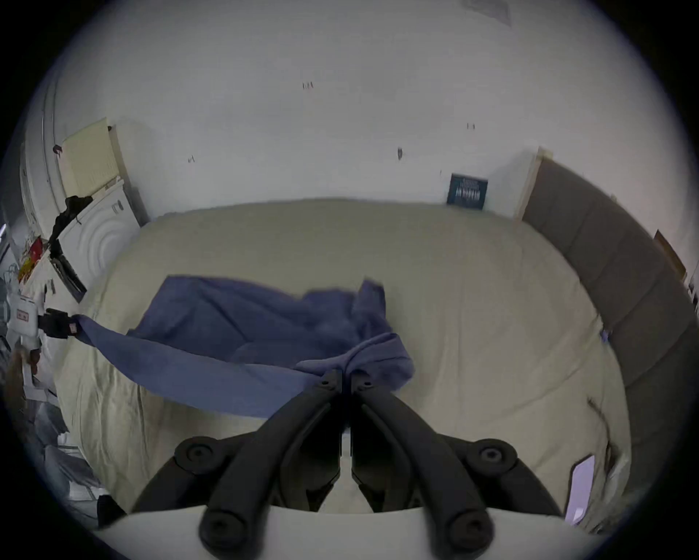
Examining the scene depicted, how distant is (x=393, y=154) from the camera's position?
686mm

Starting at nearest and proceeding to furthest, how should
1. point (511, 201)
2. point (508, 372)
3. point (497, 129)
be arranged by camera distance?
point (508, 372), point (497, 129), point (511, 201)

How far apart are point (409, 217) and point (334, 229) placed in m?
0.260

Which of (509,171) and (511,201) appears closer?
(509,171)

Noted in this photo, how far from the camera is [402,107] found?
0.553 m

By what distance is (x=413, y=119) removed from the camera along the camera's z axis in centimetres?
57.9

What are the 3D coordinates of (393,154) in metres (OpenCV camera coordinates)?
(0.168, -0.482, 0.686)

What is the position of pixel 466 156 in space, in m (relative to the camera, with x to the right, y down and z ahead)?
(0.461, -0.488, 0.639)

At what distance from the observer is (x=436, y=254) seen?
49.5 centimetres

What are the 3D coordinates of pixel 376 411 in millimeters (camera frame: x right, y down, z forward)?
(10, 50, 69)

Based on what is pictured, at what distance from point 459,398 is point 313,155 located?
87.0 centimetres

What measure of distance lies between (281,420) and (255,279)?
0.434 meters

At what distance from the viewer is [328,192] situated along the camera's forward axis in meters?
0.819

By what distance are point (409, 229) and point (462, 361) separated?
0.416m

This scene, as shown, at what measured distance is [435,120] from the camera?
565 millimetres

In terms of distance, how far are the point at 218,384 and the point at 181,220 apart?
103.5cm

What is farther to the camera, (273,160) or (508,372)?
(273,160)

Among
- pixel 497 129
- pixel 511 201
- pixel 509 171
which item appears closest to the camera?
pixel 497 129

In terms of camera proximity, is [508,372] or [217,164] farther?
[217,164]

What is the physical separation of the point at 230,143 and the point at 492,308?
1.086 metres

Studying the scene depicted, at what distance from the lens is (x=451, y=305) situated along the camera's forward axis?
1.217 feet

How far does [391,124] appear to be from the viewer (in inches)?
23.73

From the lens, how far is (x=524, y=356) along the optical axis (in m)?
0.271
